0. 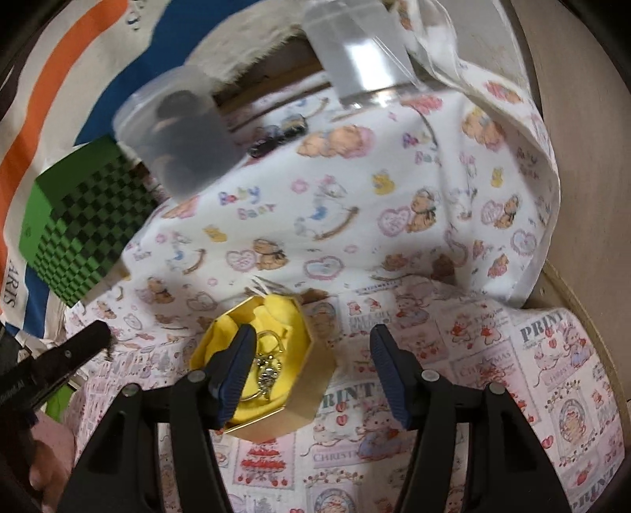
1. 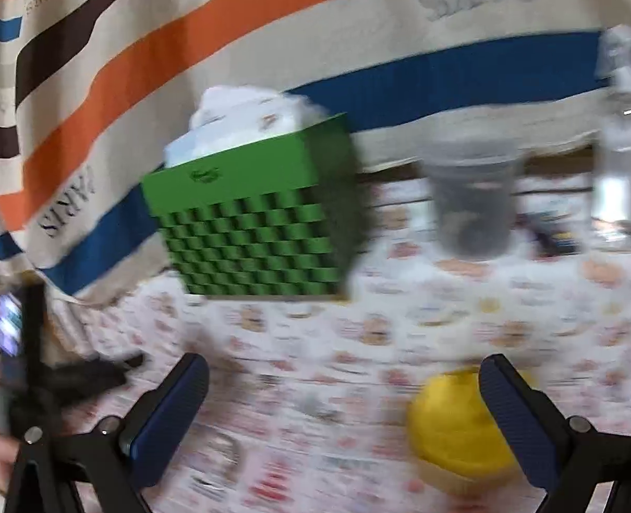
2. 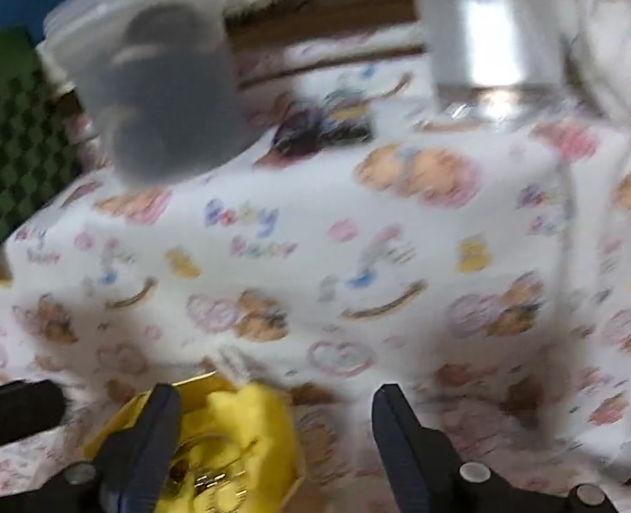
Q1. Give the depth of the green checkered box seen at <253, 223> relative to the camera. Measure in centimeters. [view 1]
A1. 25.0 centimeters

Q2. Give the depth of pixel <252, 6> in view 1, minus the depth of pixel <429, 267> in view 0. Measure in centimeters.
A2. 3.9 centimeters

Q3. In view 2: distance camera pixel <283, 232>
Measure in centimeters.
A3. 17.1 centimeters

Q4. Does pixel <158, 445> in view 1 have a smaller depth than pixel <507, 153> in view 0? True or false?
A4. true

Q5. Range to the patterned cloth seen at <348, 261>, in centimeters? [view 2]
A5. 17.4 centimeters

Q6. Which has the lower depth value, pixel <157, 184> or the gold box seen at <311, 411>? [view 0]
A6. the gold box seen at <311, 411>

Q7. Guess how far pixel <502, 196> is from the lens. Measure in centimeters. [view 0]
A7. 15.8 centimeters

